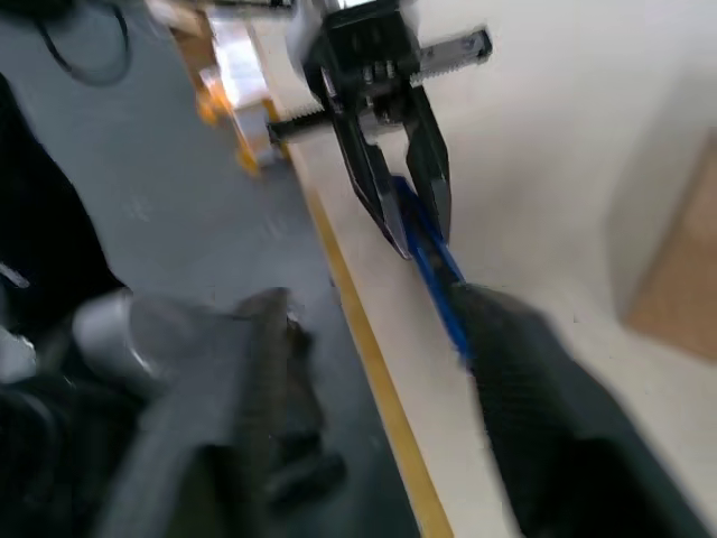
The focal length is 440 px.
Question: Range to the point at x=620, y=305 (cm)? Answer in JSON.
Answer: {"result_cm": 19.6}

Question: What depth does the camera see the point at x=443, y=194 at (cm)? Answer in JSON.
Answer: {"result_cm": 18.9}

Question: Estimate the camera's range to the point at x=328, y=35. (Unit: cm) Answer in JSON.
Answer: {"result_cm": 17.9}

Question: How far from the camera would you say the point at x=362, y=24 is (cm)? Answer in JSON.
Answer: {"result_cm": 18.1}

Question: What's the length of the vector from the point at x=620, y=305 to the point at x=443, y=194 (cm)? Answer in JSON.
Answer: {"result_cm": 9.4}

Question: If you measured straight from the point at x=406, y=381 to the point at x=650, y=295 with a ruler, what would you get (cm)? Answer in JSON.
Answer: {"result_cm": 10.7}

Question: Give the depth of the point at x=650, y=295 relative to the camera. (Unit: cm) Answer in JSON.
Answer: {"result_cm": 18.2}

